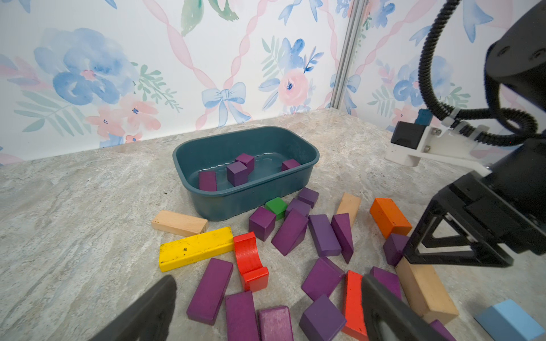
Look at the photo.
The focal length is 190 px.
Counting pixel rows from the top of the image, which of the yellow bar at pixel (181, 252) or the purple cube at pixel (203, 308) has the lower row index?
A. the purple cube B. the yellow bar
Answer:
B
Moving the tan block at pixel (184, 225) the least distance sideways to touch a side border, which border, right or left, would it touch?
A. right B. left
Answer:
B
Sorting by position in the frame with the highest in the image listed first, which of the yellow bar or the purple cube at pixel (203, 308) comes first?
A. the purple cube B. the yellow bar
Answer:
B
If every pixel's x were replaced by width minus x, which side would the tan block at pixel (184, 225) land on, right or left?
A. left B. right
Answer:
B
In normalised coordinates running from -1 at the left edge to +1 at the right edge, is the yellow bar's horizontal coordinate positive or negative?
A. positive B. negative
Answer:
B
